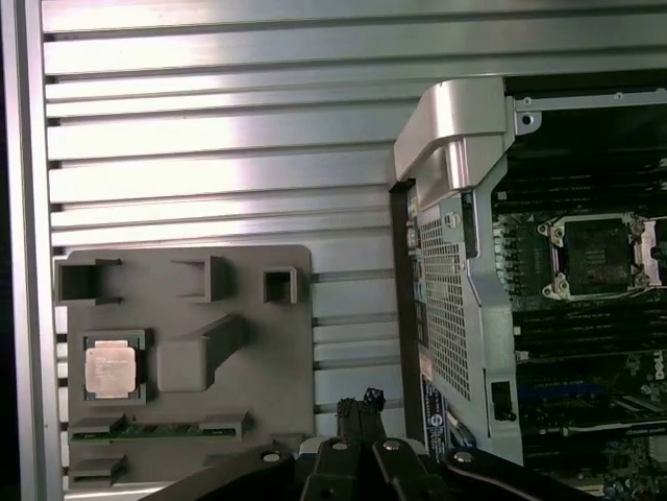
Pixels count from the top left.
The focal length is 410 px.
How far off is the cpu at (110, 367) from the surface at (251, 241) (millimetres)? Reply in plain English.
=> The 3D distance between the surface at (251, 241) and the cpu at (110, 367) comes to 162 mm.
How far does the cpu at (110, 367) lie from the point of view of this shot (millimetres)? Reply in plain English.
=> The camera sees the cpu at (110, 367) at a depth of 352 mm.
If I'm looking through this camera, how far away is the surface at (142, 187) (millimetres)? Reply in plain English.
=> From the viewpoint of this photo, the surface at (142, 187) is 378 mm away.
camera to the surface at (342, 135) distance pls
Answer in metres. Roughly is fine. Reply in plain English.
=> The surface at (342, 135) lies at roughly 0.38 m from the camera.
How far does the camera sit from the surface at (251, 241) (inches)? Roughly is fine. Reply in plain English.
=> In this image, the depth of the surface at (251, 241) is roughly 15 in.
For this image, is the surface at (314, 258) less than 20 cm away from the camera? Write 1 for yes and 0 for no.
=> 0
